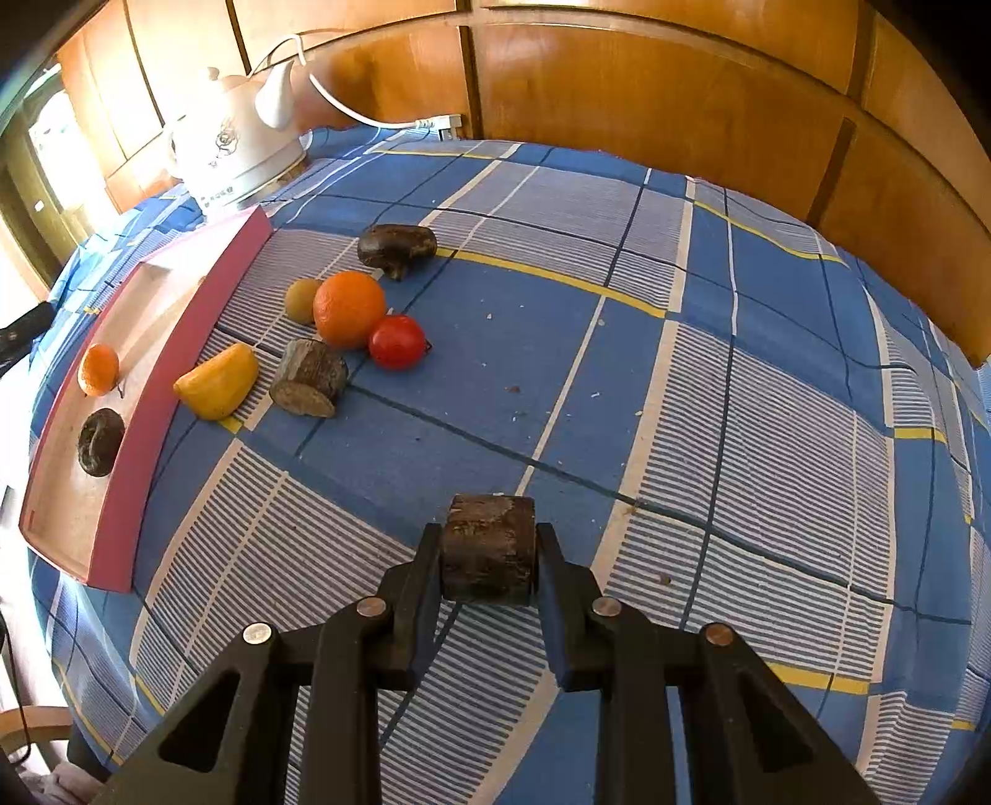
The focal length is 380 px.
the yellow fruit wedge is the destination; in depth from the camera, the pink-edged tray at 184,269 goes closer
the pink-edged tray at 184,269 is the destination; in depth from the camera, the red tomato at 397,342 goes farther
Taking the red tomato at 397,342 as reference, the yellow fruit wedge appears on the left side in the photo.
